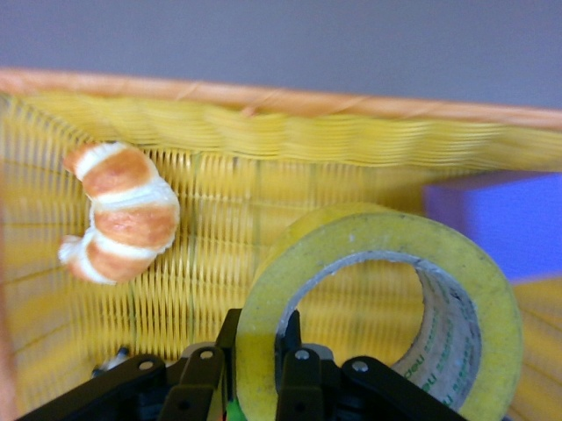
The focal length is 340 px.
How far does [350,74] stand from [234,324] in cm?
19.7

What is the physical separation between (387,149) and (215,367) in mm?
179

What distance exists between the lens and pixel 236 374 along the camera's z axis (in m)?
0.133

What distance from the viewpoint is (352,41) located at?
247mm

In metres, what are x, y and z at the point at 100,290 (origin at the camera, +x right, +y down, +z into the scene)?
(-0.147, 0.061, 0.271)

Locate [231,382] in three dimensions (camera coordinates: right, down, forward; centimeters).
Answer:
(-2.0, 6.5, 13.0)

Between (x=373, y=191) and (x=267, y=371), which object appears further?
(x=373, y=191)

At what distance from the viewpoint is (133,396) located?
101 mm

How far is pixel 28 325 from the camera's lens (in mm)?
234

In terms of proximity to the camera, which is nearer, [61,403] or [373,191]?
[61,403]

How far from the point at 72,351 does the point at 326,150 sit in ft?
0.815

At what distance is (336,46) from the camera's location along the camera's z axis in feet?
0.811

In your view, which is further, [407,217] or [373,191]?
[373,191]

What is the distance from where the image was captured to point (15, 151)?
0.215 m

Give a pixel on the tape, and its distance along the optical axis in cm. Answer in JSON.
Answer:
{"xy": [378, 237], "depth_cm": 12.5}

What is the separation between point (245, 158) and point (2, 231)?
0.541ft

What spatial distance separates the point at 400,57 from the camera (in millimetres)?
249

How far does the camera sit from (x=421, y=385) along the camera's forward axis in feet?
0.529
